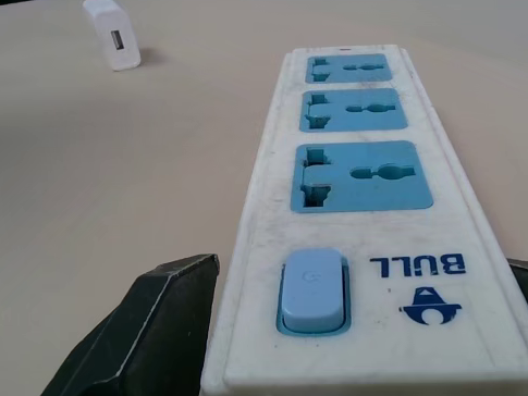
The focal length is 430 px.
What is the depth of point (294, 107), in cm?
13.7
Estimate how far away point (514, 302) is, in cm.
7.1
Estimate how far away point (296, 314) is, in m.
0.068
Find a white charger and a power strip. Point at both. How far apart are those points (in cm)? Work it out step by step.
White charger: pixel (109, 20), depth ≈ 27.3 cm
Power strip: pixel (376, 322), depth ≈ 7.0 cm
Gap across the image ≈ 20.6 cm
Depth gap = 27.3 - 7.0 = 20.3 cm
Total distance = √(gap across the image² + depth gap²) = √(20.6² + 20.3²) = 28.9 cm
